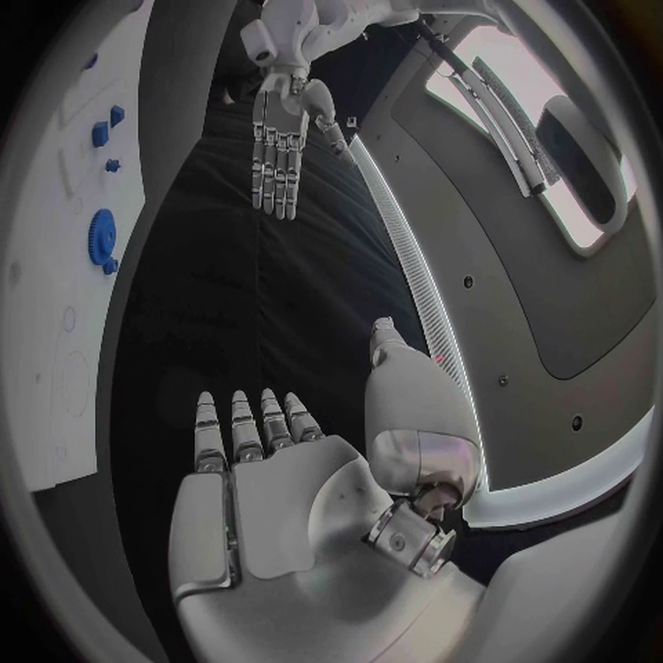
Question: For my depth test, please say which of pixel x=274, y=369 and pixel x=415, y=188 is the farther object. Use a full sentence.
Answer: Measured from the camera, the farther of pixel x=274, y=369 and pixel x=415, y=188 is pixel x=415, y=188.

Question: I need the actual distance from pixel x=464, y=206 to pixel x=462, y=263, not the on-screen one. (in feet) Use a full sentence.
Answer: The straight-line distance between pixel x=464, y=206 and pixel x=462, y=263 is 1.4ft.

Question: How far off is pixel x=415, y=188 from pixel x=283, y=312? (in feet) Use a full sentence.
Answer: The straight-line distance between pixel x=283, y=312 and pixel x=415, y=188 is 5.8ft.

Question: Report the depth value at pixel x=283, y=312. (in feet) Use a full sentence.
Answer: Pixel x=283, y=312 has a depth from the camera of 2.3ft.

